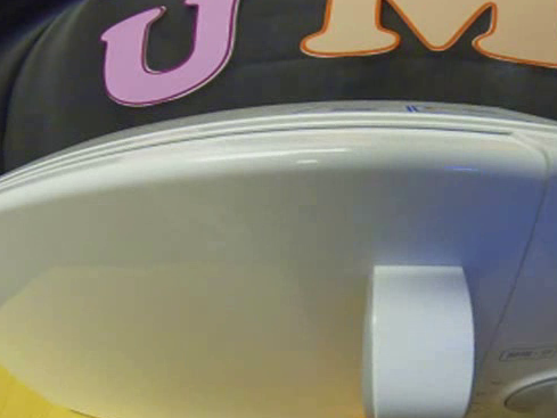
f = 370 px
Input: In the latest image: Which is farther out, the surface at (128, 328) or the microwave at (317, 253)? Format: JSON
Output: {"result": "surface at (128, 328)"}
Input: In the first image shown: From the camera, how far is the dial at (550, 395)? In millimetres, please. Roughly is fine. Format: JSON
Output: {"result_mm": 89}
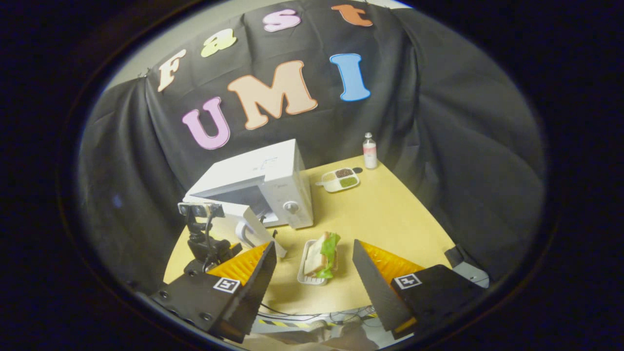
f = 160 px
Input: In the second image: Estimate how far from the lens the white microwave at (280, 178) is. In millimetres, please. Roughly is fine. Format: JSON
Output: {"result_mm": 394}
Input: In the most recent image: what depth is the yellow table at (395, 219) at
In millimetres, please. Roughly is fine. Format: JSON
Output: {"result_mm": 446}
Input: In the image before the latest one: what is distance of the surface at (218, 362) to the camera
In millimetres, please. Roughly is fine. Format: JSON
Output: {"result_mm": 126}
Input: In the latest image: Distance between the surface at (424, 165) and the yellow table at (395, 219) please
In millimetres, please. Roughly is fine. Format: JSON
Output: {"result_mm": 683}
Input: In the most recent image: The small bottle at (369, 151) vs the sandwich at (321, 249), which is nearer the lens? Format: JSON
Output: {"result": "sandwich"}
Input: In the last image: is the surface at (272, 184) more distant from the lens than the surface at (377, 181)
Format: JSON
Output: {"result": false}
